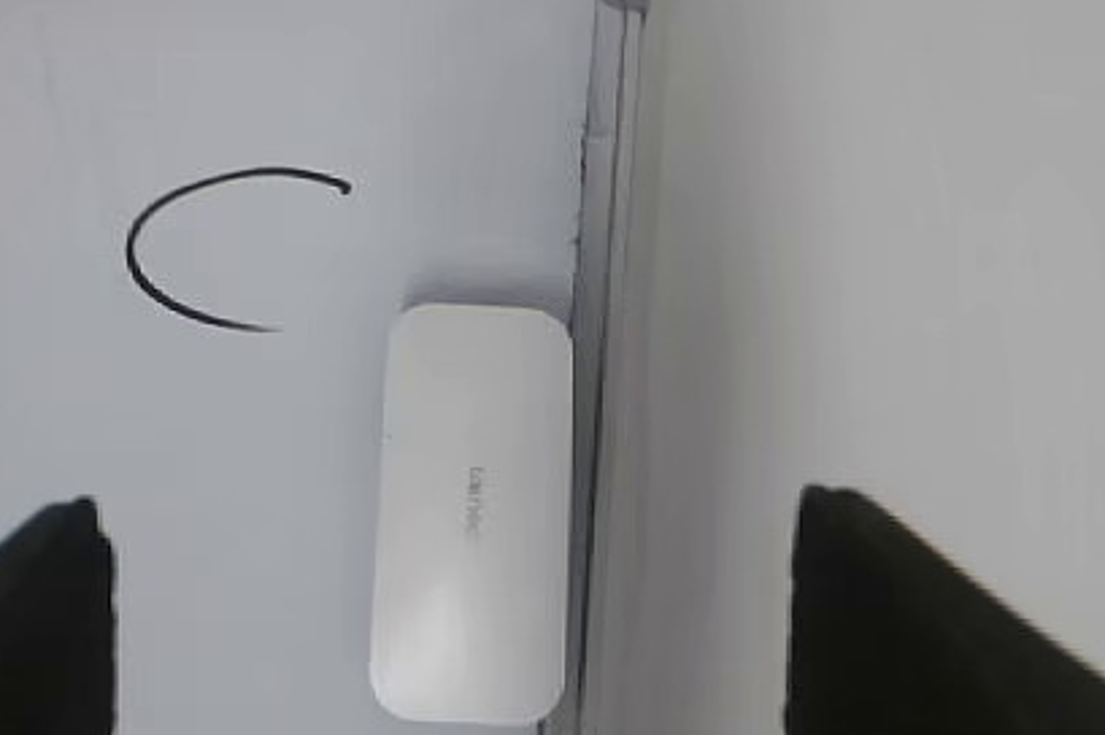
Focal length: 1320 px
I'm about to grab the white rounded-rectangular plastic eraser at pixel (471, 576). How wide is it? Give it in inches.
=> 2.5 inches
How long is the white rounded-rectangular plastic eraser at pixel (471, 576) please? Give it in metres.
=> 0.137 metres
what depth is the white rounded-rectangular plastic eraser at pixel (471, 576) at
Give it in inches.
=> 17.5 inches
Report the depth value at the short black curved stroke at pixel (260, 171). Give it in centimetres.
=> 47.4 centimetres
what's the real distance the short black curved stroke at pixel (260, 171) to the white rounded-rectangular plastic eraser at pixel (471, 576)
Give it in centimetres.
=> 16.1 centimetres
